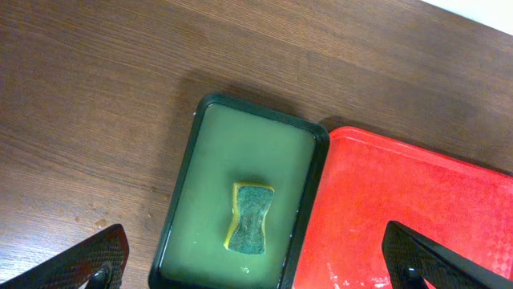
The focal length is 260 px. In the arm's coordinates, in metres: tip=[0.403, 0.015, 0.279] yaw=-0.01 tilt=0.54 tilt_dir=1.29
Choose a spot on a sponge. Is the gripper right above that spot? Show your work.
Sponge: at (253, 195)
Going straight down, the gripper lands at: (225, 179)
Offset right in the image ≈ 0.038 m
Offset up in the image ≈ -0.020 m
Image right, in the arm's axes = (cos(yaw), sin(yaw)) = (cos(-0.01), sin(-0.01)) = (1.000, -0.010)
Image up, in the arm's axes = (-sin(yaw), cos(yaw)) = (0.010, 1.000)
Move = offset right × image right + offset up × image up = 0.038 × (1.000, -0.010) + (-0.020) × (0.010, 1.000) = (0.038, -0.020) m
Goal = tip + move = (0.403, 0.015) + (0.038, -0.020) = (0.441, -0.005) m
Distance to move = √(0.038² + (-0.020)²) = 0.043 m
Lined up (within 0.02 m)? 0.043 ≥ 0.02, so no
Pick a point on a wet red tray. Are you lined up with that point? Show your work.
Wet red tray: at (390, 181)
Going straight down, the gripper lands at: (225, 179)
Offset right in the image ≈ 0.268 m
Offset up in the image ≈ -0.002 m
Image right, in the arm's axes = (cos(yaw), sin(yaw)) = (cos(-0.01), sin(-0.01)) = (1.000, -0.010)
Image up, in the arm's axes = (-sin(yaw), cos(yaw)) = (0.010, 1.000)
Move = offset right × image right + offset up × image up = 0.268 × (1.000, -0.010) + (-0.002) × (0.010, 1.000) = (0.268, -0.005) m
Goal = tip + move = (0.403, 0.015) + (0.268, -0.005) = (0.671, 0.010) m
Distance to move = √(0.268² + (-0.005)²) = 0.268 m
Lined up (within 0.02 m)? 0.268 ≥ 0.02, so no
